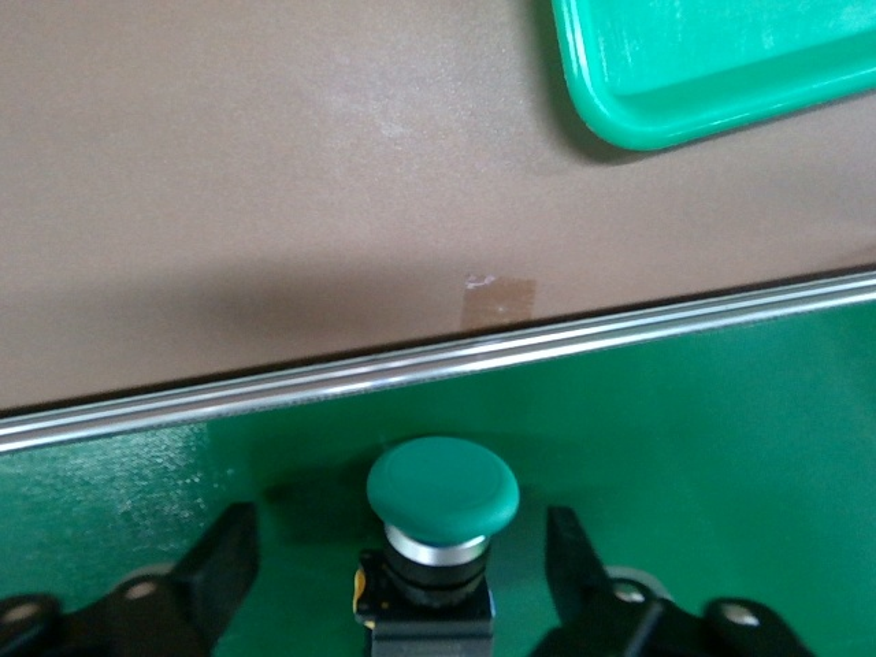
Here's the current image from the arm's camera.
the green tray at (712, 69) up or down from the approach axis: Up.
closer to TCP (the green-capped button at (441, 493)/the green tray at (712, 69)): The green-capped button.
